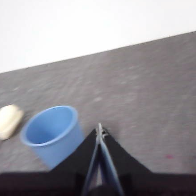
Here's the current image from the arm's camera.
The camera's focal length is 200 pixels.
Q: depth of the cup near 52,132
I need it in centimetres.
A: Roughly 33.8cm from the viewpoint.
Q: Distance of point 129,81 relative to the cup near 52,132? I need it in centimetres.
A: Close to 27.0cm.
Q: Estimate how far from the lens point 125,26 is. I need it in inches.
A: Close to 27.3in.
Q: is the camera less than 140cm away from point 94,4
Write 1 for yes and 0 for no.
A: 1
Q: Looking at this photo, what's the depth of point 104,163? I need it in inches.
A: The depth is 4.2in.
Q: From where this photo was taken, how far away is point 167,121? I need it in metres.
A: Estimated at 0.373m.
